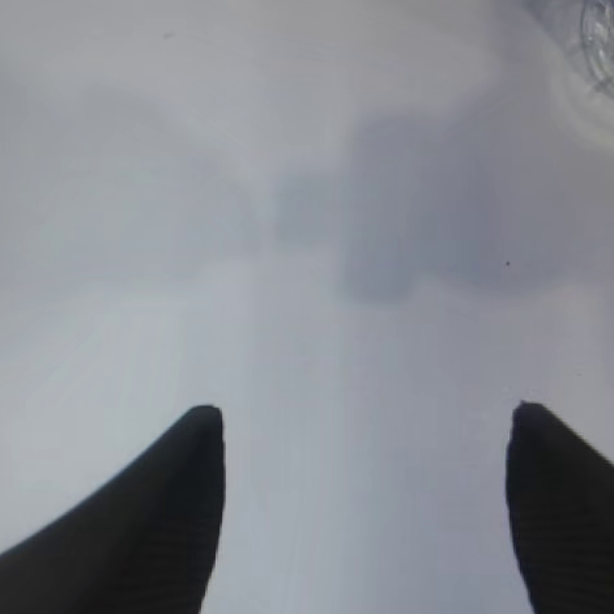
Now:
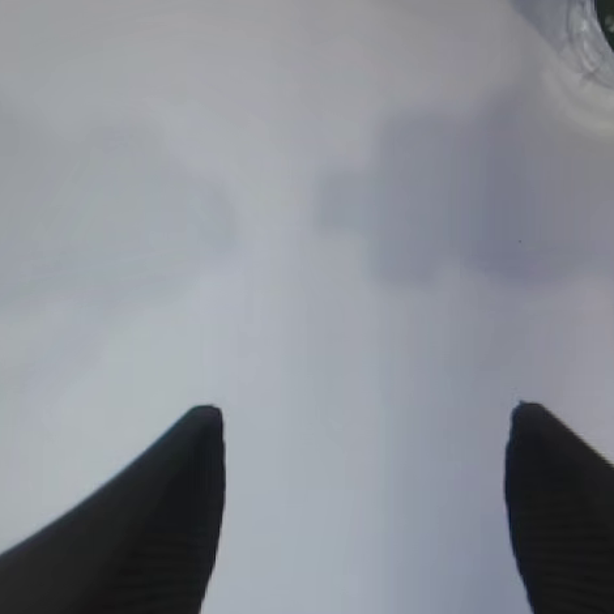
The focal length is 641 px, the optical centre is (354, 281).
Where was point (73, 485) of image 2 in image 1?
[11, 514]
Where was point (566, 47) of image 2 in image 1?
[577, 53]
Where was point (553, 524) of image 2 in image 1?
on the gripper
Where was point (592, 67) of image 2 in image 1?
[603, 76]
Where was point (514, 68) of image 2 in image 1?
[519, 73]
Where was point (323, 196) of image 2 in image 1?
[302, 205]
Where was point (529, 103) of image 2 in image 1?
[533, 113]
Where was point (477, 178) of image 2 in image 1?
[472, 193]
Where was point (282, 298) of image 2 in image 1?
[252, 316]
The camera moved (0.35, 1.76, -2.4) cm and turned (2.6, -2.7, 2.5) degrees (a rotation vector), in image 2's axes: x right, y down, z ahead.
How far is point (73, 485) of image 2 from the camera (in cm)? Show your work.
Same point in image 1: (11, 514)
Lens distortion: small
Corrected for the turn = (11, 514) rotated by (-2.6, 2.7, -2.5) degrees = (54, 556)
Disparity in y = 556 - 485 = 71 px
Pixels from centre = 556 - 281 = 275 px
Depth = (focal length * move down - pixels from centre * move ahead) / disparity = (641 * 1.76 - 275 * (-2.4)) / 71 = (1128.16 - (-660)) / 71 = 1788.16 / 71 = 25.2 cm
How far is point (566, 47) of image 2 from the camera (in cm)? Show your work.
Same point in image 1: (577, 53)
Lens distortion: small
Corrected for the turn = (577, 53) rotated by (-2.6, 2.7, -2.5) degrees = (598, 72)
Disparity in x = 598 - 566 = 32 px
Pixels from centre = 598 - 354 = 244 px
Depth = (focal length * move right - pixels from centre * move ahead) / disparity = (641 * 0.35 - 244 * (-2.4)) / 32 = (224.35 - (-585.6)) / 32 = 809.95 / 32 = 25.3 cm
